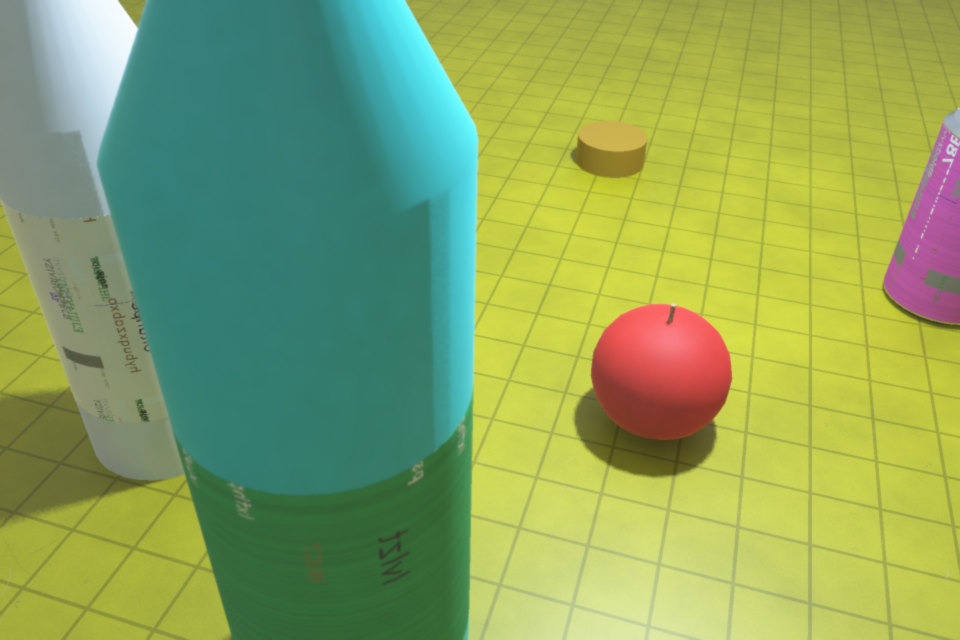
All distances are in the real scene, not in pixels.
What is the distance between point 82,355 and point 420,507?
21.2cm

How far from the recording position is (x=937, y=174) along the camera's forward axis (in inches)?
19.40

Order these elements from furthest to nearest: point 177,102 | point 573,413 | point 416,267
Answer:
point 573,413 > point 416,267 > point 177,102

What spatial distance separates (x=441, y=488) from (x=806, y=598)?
8.55 inches

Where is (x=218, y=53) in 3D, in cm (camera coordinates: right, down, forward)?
(-5.0, -5.1, 16.2)

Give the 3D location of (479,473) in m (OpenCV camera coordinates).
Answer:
(0.000, 0.077, 0.426)

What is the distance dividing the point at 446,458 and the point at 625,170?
1.582ft

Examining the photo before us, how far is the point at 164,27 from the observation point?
16.6cm

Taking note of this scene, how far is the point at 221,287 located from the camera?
0.176 metres

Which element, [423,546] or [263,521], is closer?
[263,521]

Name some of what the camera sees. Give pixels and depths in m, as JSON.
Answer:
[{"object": "cylinder", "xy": [611, 149], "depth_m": 0.664}]

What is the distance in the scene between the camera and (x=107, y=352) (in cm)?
36.8

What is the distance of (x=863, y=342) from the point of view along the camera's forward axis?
20.30 inches

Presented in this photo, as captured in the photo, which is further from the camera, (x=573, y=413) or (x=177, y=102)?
(x=573, y=413)

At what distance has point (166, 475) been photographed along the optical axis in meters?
0.418

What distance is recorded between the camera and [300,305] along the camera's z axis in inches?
7.02

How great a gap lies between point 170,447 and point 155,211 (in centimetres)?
26.6

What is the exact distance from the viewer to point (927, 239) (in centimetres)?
50.8
